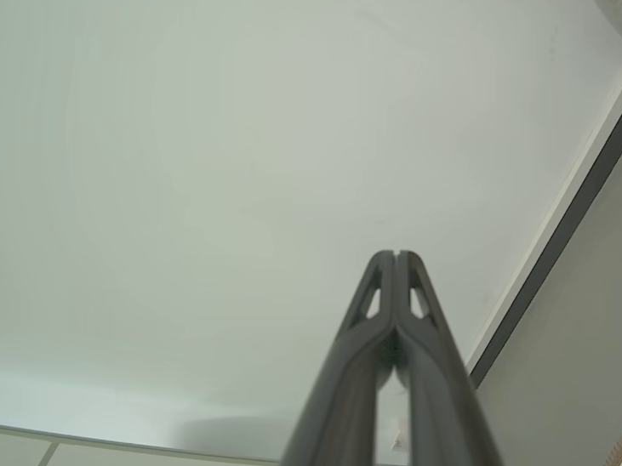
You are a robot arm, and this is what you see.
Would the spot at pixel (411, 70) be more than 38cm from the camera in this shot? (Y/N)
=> Y
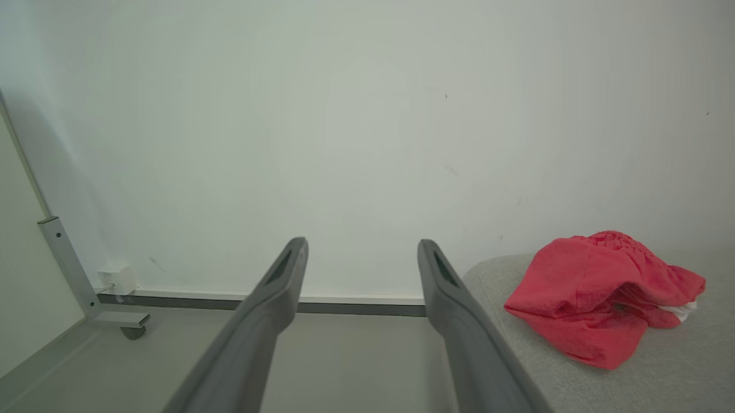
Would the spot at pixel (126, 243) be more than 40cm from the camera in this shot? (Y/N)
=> Y
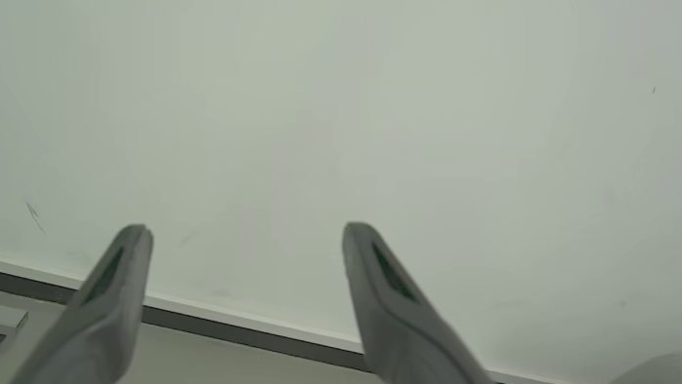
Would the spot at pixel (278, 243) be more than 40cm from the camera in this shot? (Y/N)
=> Y
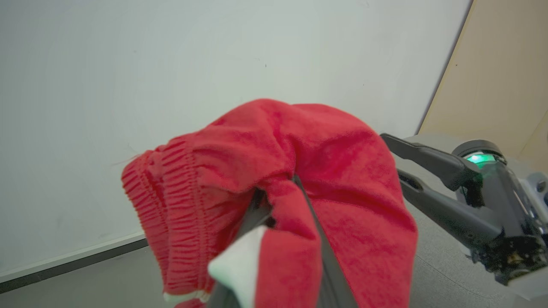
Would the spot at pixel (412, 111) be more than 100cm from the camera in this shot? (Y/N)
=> Y
